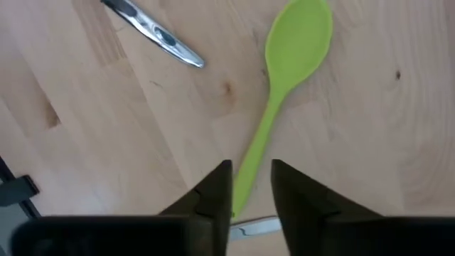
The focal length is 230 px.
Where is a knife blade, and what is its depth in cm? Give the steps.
Location: (153, 32)
Edge pixels: (147, 38), (159, 24)
Size in the image = √((159 - 147)² + (38 - 24)²) = 18 px
True size ≈ 1.5 cm
Depth = focal length × true size / size in the image = 230 × 1.5 / 18 = 19.2 cm
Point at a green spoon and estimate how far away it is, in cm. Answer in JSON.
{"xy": [285, 92], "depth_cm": 18.2}
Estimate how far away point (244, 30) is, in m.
0.180
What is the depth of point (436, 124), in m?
0.184
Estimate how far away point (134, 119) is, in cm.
21.5
